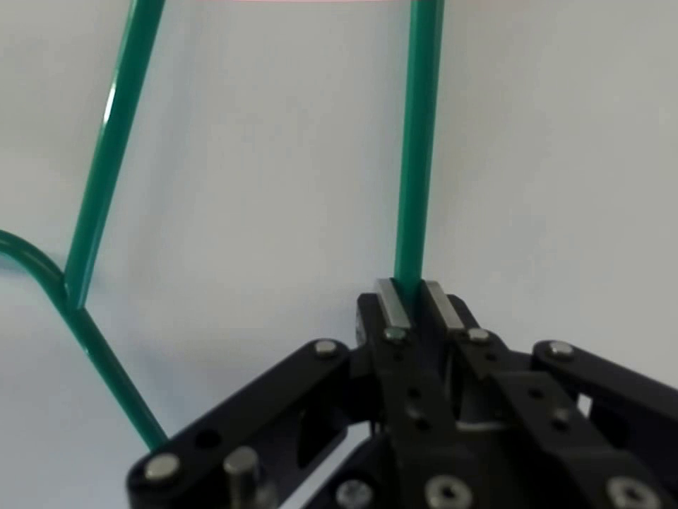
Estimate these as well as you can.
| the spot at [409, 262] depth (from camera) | 0.17 meters |
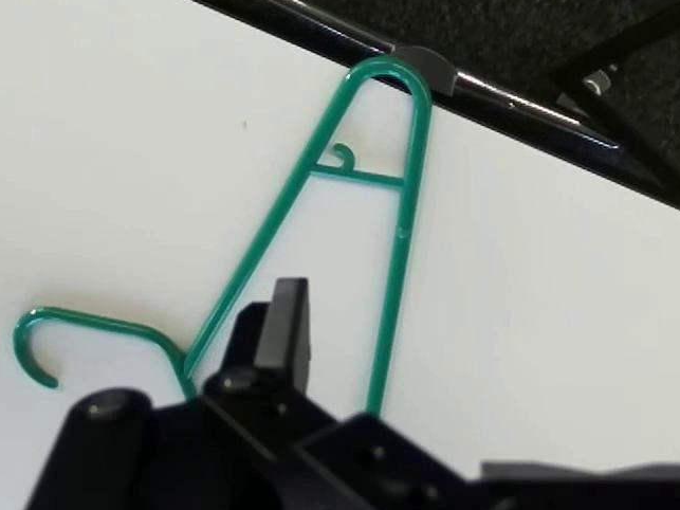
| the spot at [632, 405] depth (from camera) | 0.41 meters |
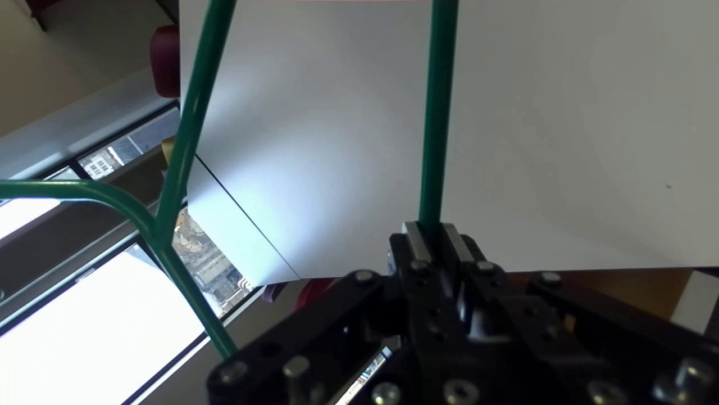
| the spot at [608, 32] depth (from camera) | 0.33 meters |
